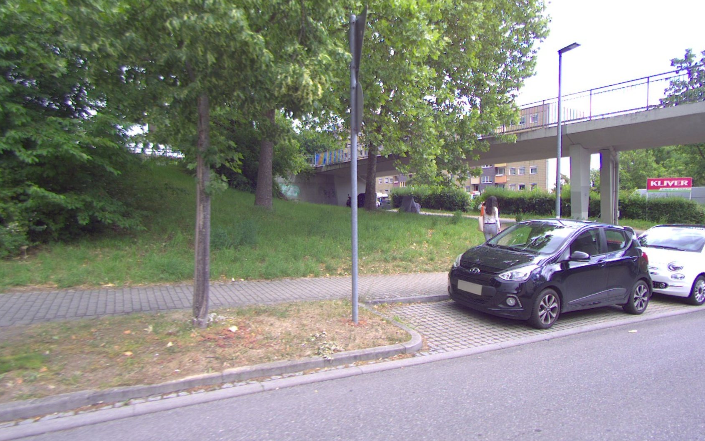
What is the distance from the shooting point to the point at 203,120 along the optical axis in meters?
4.43

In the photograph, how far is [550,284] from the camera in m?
6.18

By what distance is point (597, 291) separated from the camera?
636 centimetres

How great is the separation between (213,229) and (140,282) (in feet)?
9.28

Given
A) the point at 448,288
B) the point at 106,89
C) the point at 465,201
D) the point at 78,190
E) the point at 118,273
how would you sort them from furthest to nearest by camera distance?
the point at 465,201 → the point at 78,190 → the point at 118,273 → the point at 448,288 → the point at 106,89

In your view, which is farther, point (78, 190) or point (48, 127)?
point (78, 190)

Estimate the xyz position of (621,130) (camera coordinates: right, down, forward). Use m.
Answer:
(10.66, -3.44, 16.33)

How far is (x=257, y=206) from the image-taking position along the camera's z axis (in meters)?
14.0

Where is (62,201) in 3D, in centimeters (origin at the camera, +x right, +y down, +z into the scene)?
(-566, -37, 794)

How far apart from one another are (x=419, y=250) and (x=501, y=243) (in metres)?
4.29

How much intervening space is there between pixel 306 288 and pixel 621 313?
512 cm

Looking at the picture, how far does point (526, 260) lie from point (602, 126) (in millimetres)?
13783

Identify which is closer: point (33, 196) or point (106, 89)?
point (106, 89)

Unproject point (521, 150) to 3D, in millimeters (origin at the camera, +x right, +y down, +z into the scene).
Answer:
(8381, -3325, 20349)

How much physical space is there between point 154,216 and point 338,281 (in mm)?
6182

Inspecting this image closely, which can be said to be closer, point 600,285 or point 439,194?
point 600,285

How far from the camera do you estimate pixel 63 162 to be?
8141mm

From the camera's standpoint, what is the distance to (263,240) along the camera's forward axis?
10.1 m

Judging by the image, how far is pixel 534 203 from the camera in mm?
26419

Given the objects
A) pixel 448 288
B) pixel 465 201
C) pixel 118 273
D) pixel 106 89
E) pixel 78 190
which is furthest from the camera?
pixel 465 201

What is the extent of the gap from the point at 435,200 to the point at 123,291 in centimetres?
2870

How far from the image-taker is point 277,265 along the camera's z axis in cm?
805

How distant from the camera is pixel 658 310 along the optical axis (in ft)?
23.1
